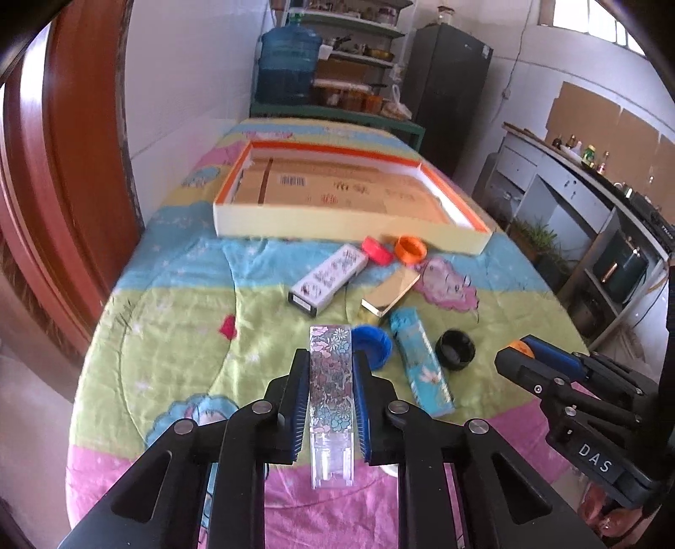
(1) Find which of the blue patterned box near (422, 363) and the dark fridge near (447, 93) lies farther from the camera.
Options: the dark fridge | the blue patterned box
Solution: the dark fridge
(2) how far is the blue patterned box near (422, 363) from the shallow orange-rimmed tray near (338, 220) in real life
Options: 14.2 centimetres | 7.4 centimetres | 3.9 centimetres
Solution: 14.2 centimetres
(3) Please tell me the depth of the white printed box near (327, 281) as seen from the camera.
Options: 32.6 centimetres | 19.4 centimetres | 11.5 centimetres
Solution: 19.4 centimetres
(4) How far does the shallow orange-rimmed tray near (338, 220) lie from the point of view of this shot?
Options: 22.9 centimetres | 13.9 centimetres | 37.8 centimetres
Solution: 22.9 centimetres
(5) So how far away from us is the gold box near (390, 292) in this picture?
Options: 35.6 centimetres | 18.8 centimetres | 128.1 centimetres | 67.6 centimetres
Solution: 18.8 centimetres
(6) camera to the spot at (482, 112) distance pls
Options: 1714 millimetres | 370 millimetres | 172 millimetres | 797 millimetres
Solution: 1714 millimetres
